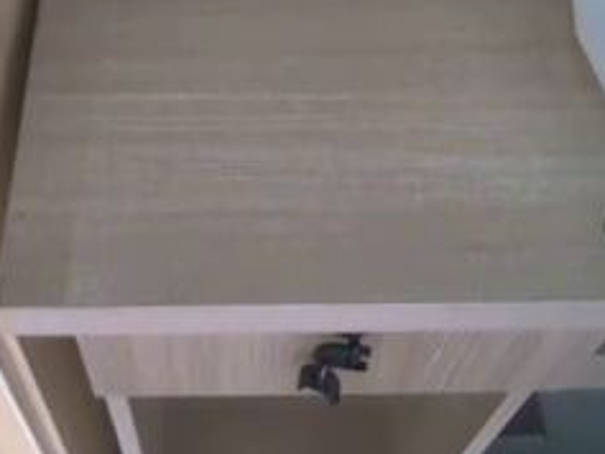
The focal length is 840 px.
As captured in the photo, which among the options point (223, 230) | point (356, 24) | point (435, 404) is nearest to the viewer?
point (223, 230)

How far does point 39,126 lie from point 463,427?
0.438 m

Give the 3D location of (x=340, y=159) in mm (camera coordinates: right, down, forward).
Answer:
(18, -35, 451)

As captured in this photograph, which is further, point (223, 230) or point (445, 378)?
point (445, 378)

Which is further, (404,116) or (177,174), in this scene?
(404,116)

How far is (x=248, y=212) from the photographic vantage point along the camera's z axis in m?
0.426

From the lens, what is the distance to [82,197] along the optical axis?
1.378ft

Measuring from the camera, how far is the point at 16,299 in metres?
0.386

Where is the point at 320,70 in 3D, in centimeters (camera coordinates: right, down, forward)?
(0.8, -8.8, 48.6)

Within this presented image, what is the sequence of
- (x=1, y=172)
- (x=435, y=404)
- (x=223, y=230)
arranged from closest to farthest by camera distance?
1. (x=223, y=230)
2. (x=1, y=172)
3. (x=435, y=404)

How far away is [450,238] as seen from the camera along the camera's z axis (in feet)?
1.411

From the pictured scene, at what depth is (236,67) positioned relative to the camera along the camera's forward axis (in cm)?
48.1

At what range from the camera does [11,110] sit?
473 millimetres

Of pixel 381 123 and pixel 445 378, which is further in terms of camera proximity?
pixel 445 378

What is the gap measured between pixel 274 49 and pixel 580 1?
16.5 centimetres

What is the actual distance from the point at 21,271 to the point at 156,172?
87 mm

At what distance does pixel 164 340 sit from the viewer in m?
0.446

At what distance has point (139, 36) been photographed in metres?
0.487

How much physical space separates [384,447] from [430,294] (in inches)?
23.53

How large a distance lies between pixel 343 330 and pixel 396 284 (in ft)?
0.113

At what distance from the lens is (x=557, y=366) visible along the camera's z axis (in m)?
0.518

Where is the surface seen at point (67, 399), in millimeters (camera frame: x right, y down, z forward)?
(-184, 135, 638)

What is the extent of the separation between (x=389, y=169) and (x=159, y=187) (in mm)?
120
